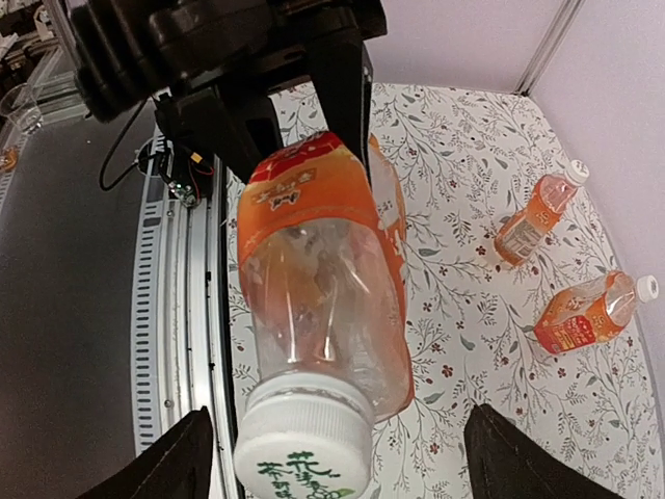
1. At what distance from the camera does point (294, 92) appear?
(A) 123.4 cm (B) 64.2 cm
(B) 64.2 cm
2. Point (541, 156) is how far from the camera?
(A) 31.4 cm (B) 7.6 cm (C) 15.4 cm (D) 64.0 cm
(D) 64.0 cm
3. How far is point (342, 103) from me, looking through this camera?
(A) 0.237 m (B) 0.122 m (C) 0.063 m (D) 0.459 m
(B) 0.122 m
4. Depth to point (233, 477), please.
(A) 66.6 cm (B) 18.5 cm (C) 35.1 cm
(C) 35.1 cm
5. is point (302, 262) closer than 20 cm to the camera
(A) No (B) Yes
(B) Yes
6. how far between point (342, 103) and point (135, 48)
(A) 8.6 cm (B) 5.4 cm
(A) 8.6 cm
